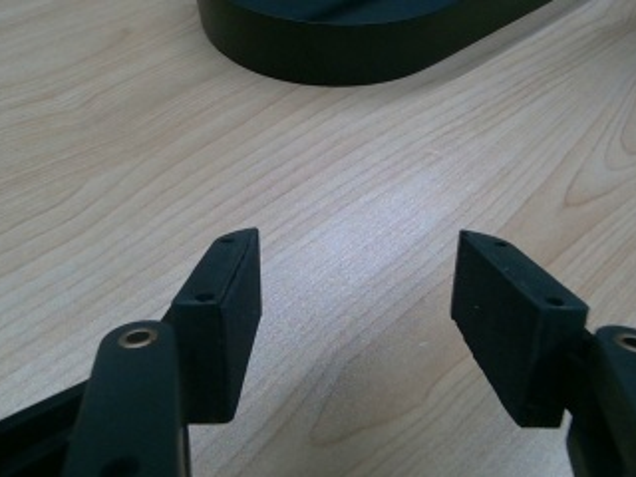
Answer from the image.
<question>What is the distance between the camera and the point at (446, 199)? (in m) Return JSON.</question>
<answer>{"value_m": 0.167}</answer>
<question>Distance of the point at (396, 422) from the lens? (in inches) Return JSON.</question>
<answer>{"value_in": 4.7}</answer>
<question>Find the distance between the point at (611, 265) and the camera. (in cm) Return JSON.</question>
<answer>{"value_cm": 15.0}</answer>
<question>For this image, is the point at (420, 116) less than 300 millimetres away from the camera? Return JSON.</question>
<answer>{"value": true}</answer>
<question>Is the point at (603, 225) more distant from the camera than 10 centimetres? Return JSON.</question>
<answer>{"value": true}</answer>
